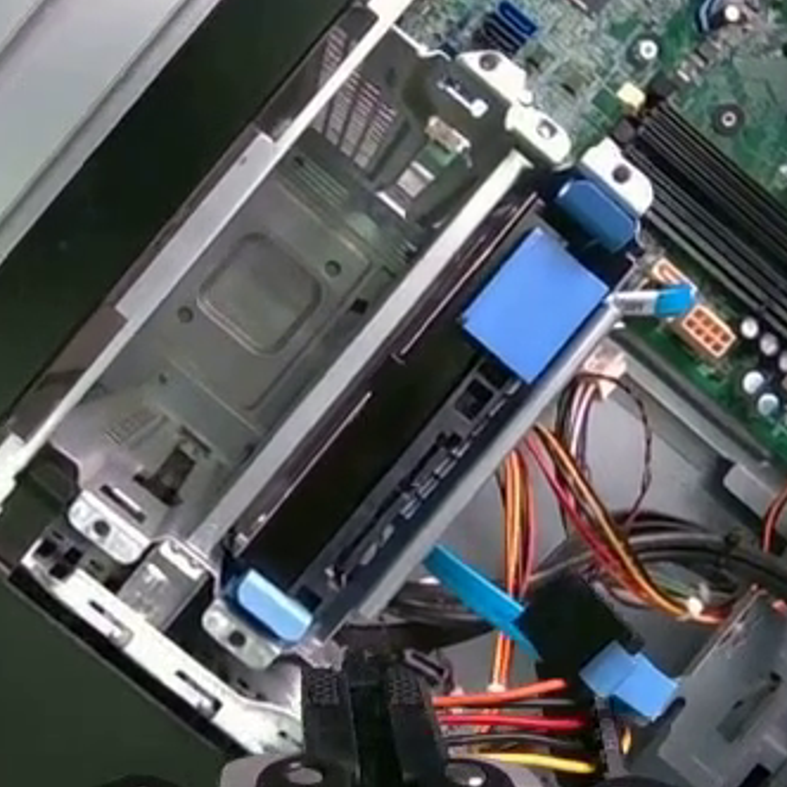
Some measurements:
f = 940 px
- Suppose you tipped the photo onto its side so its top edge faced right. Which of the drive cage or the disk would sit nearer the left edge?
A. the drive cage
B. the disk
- B. the disk
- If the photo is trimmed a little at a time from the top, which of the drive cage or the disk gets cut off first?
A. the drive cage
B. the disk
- A. the drive cage
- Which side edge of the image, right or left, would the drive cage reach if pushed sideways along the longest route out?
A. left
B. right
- B. right
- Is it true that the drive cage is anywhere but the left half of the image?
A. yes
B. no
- B. no
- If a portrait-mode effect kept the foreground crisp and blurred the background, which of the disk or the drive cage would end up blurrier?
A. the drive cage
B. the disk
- A. the drive cage
